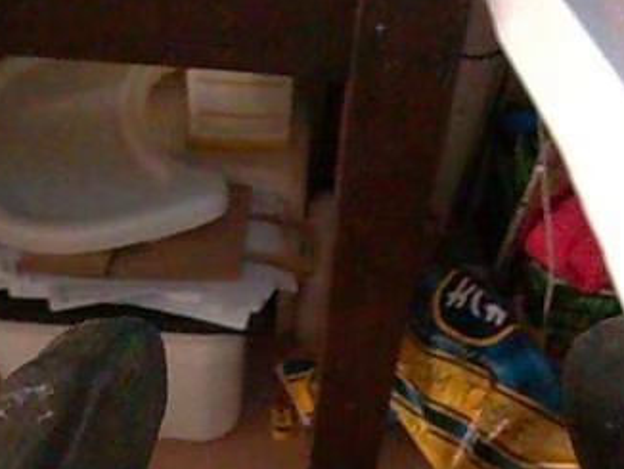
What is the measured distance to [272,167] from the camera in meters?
0.948

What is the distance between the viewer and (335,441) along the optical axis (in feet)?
2.206

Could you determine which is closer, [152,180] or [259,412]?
[152,180]

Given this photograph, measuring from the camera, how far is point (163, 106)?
0.975m

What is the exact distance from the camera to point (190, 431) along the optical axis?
0.949 meters

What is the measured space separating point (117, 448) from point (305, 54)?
39.0 centimetres

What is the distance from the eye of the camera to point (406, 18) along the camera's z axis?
0.429 meters

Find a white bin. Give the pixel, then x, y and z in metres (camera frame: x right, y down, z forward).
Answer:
(203, 385), at (-0.125, 0.178, 0.900)

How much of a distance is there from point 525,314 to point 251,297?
33.1 centimetres

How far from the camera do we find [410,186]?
495 millimetres

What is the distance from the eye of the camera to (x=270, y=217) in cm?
93.7

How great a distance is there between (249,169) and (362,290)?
42.9 centimetres

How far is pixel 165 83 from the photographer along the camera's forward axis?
1.006 meters

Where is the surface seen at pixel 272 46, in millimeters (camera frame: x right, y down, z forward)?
(-21, -104, 449)

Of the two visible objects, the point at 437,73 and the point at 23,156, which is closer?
the point at 437,73

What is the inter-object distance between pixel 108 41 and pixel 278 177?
503 millimetres

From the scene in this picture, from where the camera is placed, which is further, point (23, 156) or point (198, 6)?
point (23, 156)

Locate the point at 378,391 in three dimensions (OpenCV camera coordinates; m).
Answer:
(0.055, 0.129, 0.623)
